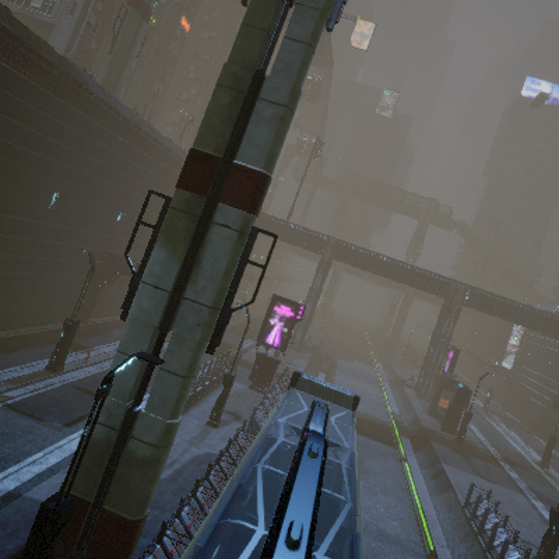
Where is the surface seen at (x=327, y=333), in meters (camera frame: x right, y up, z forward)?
(8.17, -8.49, 73.74)

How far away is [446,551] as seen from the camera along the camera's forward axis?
18.2 m

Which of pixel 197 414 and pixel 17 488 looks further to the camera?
pixel 197 414

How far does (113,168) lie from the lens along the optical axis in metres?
28.2

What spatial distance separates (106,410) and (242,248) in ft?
17.0

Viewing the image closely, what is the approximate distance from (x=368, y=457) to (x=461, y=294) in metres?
22.4

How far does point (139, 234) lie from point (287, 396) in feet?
72.1

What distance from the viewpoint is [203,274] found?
11.4 meters

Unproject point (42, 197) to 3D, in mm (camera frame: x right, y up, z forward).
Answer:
(-11940, 4289, 23624)

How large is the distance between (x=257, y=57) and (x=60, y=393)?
52.0ft

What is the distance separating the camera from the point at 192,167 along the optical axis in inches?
451

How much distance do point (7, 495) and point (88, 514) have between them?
293 cm

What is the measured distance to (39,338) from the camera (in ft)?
82.9

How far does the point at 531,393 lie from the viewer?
4959 cm

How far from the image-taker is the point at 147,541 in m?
13.0

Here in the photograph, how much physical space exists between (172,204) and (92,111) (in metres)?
17.1

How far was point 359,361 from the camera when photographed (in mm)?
60742

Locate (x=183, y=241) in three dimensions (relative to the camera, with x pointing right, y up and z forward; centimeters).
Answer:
(-237, 102, 1150)

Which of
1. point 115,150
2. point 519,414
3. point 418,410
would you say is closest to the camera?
point 115,150

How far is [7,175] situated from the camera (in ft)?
69.0

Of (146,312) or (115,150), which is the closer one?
(146,312)

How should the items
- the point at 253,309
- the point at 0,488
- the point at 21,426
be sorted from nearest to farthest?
the point at 0,488 < the point at 21,426 < the point at 253,309
